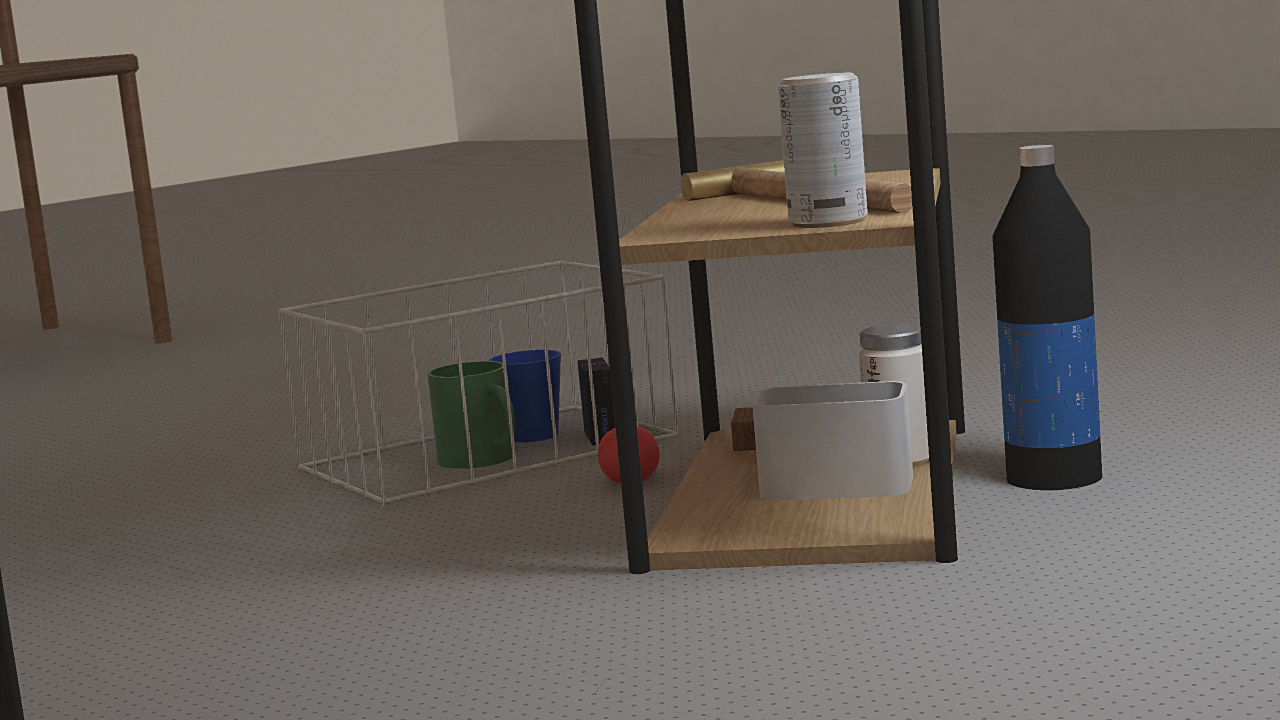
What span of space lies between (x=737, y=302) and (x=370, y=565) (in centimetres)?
133.9

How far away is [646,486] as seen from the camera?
1938mm

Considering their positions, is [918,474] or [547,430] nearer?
[918,474]

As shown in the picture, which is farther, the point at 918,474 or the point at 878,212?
the point at 918,474

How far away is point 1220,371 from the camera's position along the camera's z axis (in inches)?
87.04

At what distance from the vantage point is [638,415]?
226.6 cm

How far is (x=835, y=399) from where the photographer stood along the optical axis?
1834 mm

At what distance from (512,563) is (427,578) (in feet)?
0.25

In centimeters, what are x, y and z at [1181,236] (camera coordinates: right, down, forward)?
(90.2, -20.6, 324.8)

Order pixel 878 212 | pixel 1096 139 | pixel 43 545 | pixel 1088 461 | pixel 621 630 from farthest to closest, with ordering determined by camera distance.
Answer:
pixel 1096 139 → pixel 43 545 → pixel 1088 461 → pixel 878 212 → pixel 621 630

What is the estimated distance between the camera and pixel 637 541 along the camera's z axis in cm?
164.3

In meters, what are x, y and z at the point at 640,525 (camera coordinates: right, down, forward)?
(0.000, 0.139, 1.642)

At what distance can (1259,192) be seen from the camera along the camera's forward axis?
370.8 centimetres

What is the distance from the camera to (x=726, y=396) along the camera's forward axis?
91.55 inches

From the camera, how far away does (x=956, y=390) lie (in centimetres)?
202.4

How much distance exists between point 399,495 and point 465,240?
2176 millimetres

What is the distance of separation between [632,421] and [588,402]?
50.3 cm

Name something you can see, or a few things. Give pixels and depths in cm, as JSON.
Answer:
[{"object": "bin", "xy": [833, 441], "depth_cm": 176.0}, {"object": "mug", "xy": [479, 414], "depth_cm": 207.5}]
